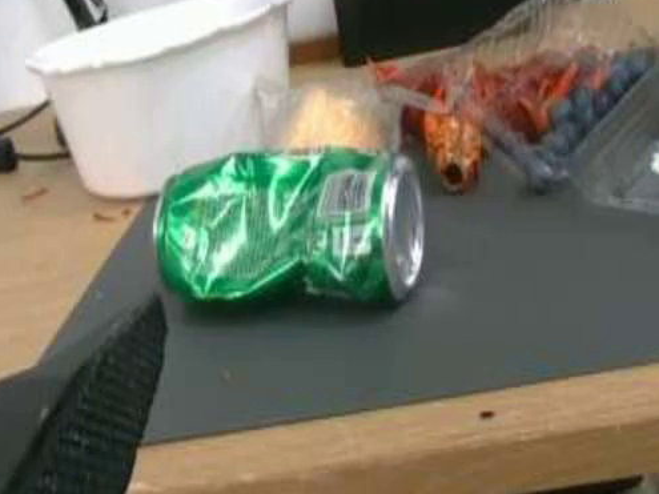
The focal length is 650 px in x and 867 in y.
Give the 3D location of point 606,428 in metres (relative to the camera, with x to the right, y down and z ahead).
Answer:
(0.105, 0.052, 0.239)

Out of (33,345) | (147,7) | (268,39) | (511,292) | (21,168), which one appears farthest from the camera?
(147,7)

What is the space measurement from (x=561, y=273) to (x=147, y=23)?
19.16 inches

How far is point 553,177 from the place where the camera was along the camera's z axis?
0.38 metres

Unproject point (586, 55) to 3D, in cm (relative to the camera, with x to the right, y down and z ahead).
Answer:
(20.8, -11.6, 50.8)

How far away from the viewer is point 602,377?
0.848ft

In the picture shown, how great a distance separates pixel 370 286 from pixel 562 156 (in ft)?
0.49

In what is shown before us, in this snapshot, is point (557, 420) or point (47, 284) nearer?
point (557, 420)

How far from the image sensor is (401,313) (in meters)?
0.33

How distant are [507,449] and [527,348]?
48 mm

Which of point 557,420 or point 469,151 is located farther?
point 469,151

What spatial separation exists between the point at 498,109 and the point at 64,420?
403 mm

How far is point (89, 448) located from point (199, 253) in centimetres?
26.2

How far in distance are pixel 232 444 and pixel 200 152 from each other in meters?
0.27

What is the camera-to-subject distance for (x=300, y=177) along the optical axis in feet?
1.16

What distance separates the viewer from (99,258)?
46.4cm

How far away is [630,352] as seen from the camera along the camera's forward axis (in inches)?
10.41

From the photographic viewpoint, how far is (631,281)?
304 millimetres

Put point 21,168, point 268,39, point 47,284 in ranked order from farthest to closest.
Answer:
point 21,168 → point 268,39 → point 47,284

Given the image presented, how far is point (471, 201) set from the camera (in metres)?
0.41

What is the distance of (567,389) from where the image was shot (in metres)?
0.26

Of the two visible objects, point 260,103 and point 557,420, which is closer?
point 557,420

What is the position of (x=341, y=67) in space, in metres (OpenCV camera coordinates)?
(0.015, -0.160, 0.769)
